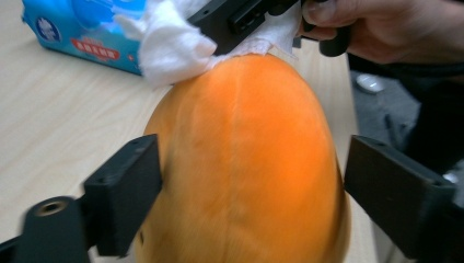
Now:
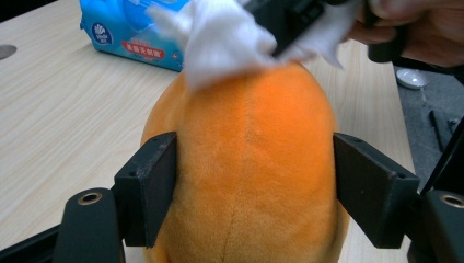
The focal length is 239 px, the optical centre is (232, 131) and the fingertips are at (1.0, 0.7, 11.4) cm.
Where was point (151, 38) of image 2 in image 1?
[104, 38]
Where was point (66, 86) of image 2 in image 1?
[2, 86]
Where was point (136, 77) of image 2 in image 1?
[88, 78]
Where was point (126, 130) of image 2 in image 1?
[71, 138]
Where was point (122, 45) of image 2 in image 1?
[71, 43]
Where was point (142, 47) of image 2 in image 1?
[95, 47]
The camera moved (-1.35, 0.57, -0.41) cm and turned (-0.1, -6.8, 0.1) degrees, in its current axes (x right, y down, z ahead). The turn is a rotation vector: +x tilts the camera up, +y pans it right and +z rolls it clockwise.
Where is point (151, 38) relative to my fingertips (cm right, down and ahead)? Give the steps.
Same point in image 1: (104, 38)
Lens distortion: small
With the camera's turn undone = (104, 38) rotated by (0.1, 6.8, -0.1) degrees = (138, 43)
Parallax in x = 138 - 151 = -13 px
Pixels from centre = 138 - 232 = -94 px
Depth = (focal length * move right - pixels from centre * move ahead) / parallax = (239 * (-1.35) - (-94) * (-0.41)) / (-13) = (-322.65 - 38.54) / (-13) = -361.19 / (-13) = 27.8 cm
Right of the camera = (x - centre x) * depth / focal length = (151 - 232) * 27.8 / 239 = -9.4 cm
Down from the camera = (y - centre y) * depth / focal length = (38 - 131) * 27.8 / 239 = -10.8 cm
From the fingertips = (right, down, depth) - fingertips = (-9.4, -10.8, 27.8) - (1.0, 0.7, 11.4) = (-10.4, -11.5, 16.4) cm
Between the fingers? no
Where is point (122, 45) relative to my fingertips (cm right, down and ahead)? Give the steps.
Same point in image 1: (71, 43)
Lens distortion: small
With the camera's turn undone = (71, 43) rotated by (0.1, 6.8, -0.1) degrees = (109, 49)
Parallax in x = 109 - 122 = -13 px
Pixels from centre = 109 - 232 = -123 px
Depth = (focal length * move right - pixels from centre * move ahead) / parallax = (239 * (-1.35) - (-123) * (-0.41)) / (-13) = (-322.65 - 50.43) / (-13) = -373.08 / (-13) = 28.7 cm
Right of the camera ~ -13.4 cm
Down from the camera ~ -10.5 cm
From the fingertips = (right, down, depth) - fingertips = (-13.4, -10.5, 28.7) - (1.0, 0.7, 11.4) = (-14.4, -11.2, 17.3) cm
Between the fingers? no
